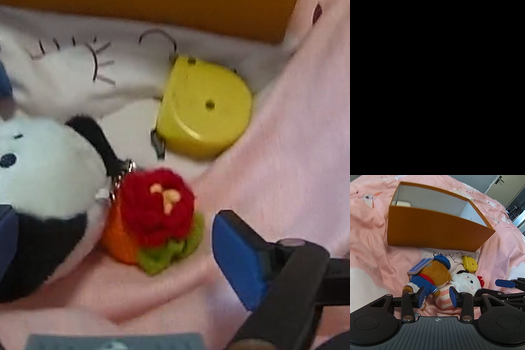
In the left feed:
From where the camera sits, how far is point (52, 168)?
18.3 centimetres

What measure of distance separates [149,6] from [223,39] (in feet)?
0.16

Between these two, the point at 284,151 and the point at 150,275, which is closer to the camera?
the point at 150,275

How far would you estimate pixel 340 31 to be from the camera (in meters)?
0.24

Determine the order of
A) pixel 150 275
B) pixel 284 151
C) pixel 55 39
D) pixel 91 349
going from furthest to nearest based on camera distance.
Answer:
pixel 55 39, pixel 284 151, pixel 150 275, pixel 91 349

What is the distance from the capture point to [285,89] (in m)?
0.25

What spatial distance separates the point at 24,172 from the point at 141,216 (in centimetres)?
5.5

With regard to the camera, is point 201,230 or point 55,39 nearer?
point 201,230

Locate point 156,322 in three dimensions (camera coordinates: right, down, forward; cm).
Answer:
(-0.7, 6.7, 20.6)

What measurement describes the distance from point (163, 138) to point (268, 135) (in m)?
0.06

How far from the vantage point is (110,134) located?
10.36 inches

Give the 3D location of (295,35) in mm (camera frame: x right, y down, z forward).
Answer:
(76, -83, 273)

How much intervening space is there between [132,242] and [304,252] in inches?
4.90

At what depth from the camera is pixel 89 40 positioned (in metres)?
0.28

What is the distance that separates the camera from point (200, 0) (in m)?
0.25

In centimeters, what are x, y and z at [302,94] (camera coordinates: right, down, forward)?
(7.0, -4.2, 24.5)

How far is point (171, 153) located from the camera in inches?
10.20

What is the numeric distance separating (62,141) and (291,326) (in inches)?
5.75

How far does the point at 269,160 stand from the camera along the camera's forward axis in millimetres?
245

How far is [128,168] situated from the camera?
0.790ft

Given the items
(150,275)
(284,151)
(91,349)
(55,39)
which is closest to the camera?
(91,349)

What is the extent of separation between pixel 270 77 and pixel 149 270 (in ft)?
0.44
